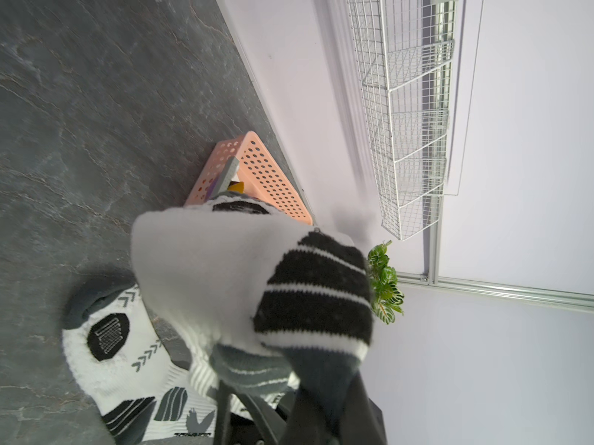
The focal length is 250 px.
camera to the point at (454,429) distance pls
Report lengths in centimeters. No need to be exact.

About 67 cm from the camera.

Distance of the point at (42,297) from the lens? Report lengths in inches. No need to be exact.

The camera is 11 in from the point at (42,297).

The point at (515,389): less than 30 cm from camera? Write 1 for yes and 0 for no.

0

